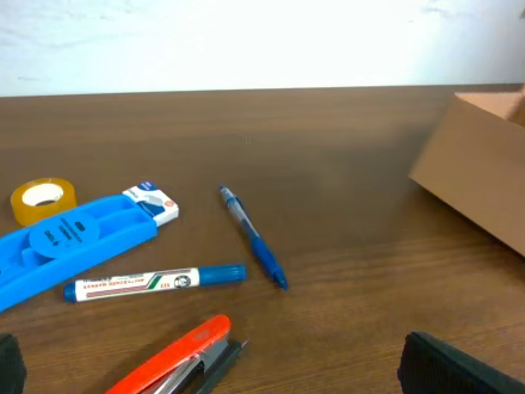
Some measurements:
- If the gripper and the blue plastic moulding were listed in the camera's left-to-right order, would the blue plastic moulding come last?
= no
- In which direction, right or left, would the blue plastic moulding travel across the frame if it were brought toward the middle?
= right
